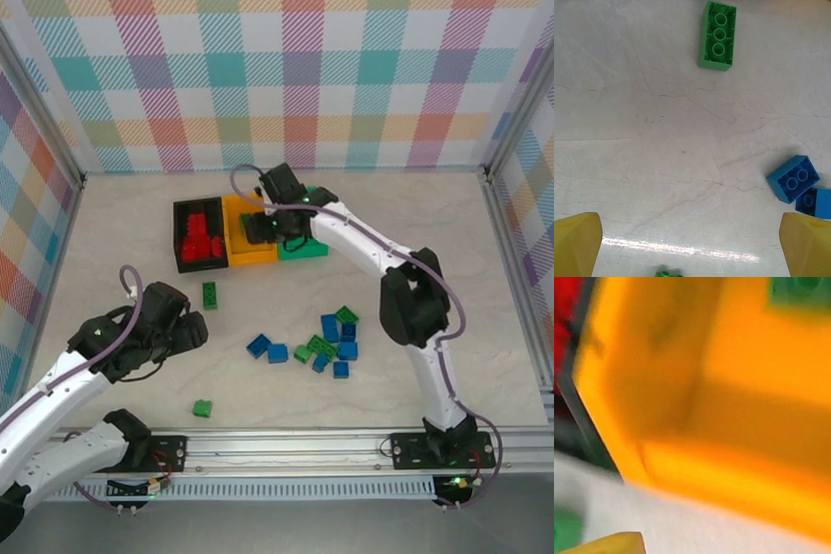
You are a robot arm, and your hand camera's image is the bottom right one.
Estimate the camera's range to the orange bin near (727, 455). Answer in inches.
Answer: 7.5 in
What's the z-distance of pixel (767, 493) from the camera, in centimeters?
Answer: 16.7 cm
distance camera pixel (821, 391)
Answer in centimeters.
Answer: 20.0 cm
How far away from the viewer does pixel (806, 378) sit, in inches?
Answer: 8.0 in
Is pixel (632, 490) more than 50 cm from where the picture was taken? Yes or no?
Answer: no
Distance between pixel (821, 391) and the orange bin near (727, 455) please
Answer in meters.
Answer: 0.054 m
